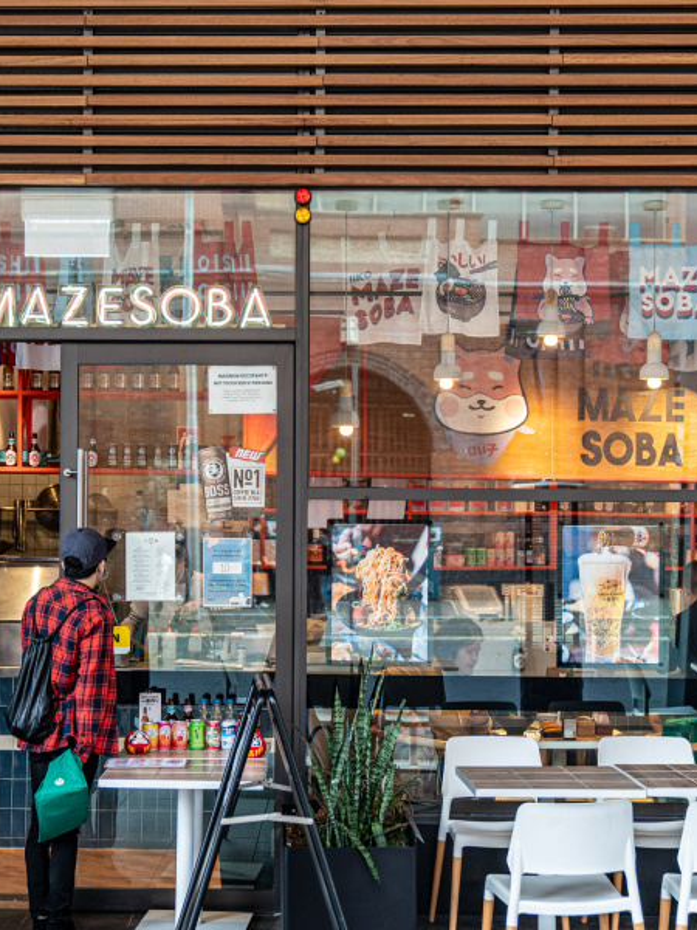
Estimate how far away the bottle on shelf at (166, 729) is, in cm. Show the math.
Edge pixels: (168, 704), (163, 749)
Real size ≈ 21.2 cm
Apparent size = √((168 - 163)² + (749 - 704)²) = 45 px
Focal length ≈ 1200 px
Distance = focal length · real size / apparent size = 1200 · 21.2 / 45 = 565.3 cm
